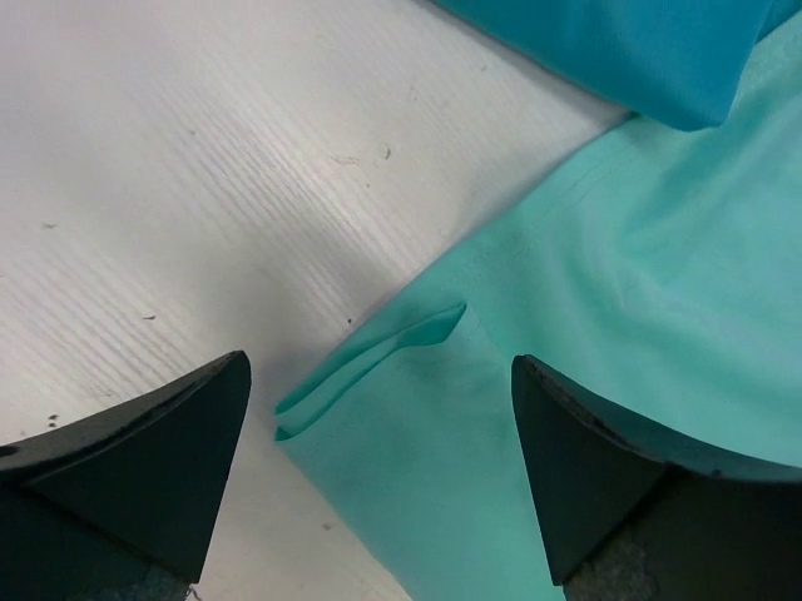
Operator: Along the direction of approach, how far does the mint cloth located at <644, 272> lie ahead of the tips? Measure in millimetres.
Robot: 81 millimetres
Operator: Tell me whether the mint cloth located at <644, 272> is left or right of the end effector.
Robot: right
